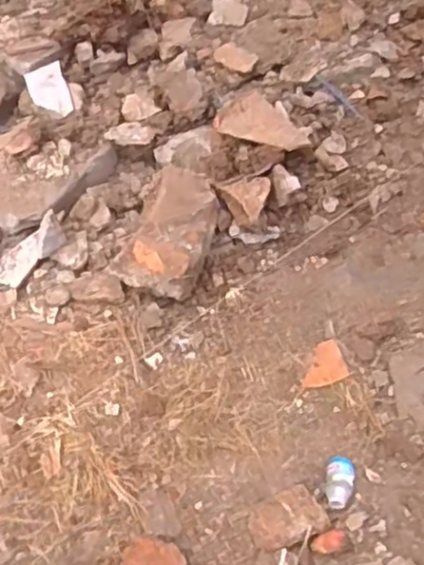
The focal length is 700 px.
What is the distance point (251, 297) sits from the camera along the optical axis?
54.05 inches

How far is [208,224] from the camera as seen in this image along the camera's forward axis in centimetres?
136.0

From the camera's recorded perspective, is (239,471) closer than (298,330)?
Yes

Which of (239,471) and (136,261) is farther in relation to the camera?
(136,261)

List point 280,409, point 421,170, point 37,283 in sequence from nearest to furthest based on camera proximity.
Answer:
point 280,409 → point 37,283 → point 421,170

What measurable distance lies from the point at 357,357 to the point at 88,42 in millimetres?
930

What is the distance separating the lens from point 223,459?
115.6cm

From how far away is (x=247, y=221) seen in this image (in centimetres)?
136.5

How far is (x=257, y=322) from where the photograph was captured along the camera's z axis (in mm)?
1347

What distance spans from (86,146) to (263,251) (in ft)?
1.45

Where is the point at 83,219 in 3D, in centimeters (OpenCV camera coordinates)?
(-26.5, -13.1, 142.8)

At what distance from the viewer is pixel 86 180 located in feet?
4.83

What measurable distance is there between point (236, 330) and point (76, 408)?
330mm

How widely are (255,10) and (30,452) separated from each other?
1.10 meters

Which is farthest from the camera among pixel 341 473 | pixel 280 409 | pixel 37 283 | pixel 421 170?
pixel 421 170

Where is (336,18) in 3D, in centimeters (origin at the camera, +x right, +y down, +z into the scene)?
(28.4, -60.3, 157.1)

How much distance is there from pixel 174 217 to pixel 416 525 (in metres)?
0.64

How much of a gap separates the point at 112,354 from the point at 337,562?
1.690 ft

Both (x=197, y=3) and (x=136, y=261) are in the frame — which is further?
(x=197, y=3)

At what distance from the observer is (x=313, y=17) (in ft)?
5.16

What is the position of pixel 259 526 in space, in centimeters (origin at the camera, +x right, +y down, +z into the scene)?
(7.0, 36.5, 107.0)

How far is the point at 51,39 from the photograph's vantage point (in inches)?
63.27

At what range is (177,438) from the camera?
1.19 metres
